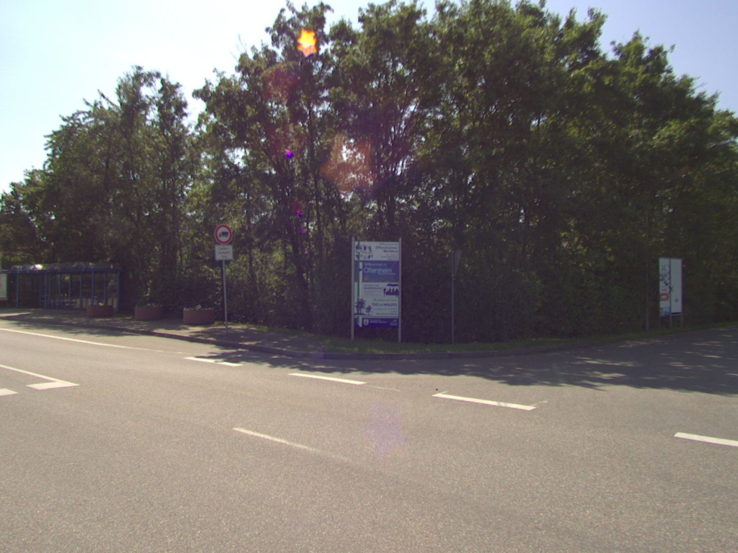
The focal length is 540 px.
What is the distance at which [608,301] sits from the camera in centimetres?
2121

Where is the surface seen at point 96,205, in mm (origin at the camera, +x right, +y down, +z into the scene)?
(-15883, -4008, 29564)

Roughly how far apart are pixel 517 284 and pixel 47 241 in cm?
3151

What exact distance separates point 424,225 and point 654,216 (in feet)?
50.3

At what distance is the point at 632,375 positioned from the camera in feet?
34.4

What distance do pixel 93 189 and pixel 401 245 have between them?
15974 millimetres

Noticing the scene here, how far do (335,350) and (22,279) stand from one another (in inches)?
1229

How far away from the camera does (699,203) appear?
28.0 meters

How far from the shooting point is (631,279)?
23205mm

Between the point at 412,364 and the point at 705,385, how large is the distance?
16.5ft

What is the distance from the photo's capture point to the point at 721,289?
120ft

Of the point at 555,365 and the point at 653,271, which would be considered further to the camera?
the point at 653,271

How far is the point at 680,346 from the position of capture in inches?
700

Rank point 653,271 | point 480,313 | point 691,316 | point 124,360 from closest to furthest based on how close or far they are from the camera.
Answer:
point 124,360, point 480,313, point 653,271, point 691,316

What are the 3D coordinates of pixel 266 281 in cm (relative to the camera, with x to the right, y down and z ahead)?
(-412, 18, 2118)

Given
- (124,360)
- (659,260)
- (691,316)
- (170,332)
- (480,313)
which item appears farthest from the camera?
(691,316)

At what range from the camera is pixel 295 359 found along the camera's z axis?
11.8 metres

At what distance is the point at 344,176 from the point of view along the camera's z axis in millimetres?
16013

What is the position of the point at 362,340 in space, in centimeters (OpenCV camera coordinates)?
(-23, 175, 1518)

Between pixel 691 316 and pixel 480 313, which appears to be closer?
pixel 480 313

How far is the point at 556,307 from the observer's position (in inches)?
733

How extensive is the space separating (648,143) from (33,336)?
73.9ft
